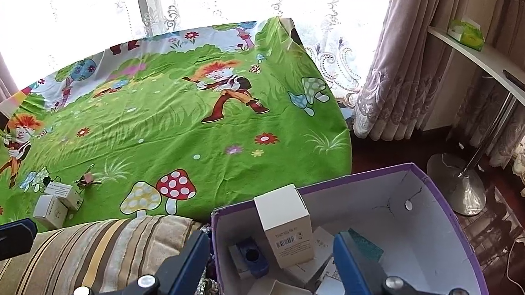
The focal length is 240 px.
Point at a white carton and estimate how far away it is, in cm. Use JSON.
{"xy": [284, 216], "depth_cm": 24.9}
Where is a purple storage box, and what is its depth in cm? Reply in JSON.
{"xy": [423, 242], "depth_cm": 31.7}
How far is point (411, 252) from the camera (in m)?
0.339
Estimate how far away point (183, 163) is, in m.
0.332
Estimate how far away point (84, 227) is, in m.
0.201
